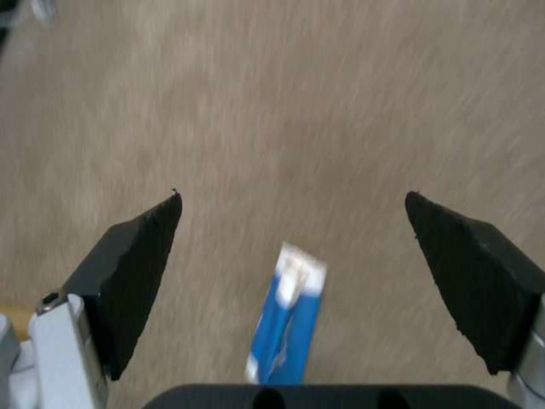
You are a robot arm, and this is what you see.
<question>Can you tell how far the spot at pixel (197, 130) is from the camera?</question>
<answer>about 47.6 cm</answer>
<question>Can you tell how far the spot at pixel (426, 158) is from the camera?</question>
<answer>about 32.7 cm</answer>
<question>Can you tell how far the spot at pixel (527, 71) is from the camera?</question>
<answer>about 30.7 cm</answer>
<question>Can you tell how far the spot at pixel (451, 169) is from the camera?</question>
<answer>about 31.4 cm</answer>
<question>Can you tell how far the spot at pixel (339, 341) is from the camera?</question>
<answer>about 31.7 cm</answer>
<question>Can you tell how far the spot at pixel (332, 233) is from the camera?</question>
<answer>about 34.9 cm</answer>
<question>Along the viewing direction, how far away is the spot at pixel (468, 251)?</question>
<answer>about 9.0 cm</answer>
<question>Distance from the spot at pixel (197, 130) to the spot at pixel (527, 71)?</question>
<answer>about 44.9 cm</answer>
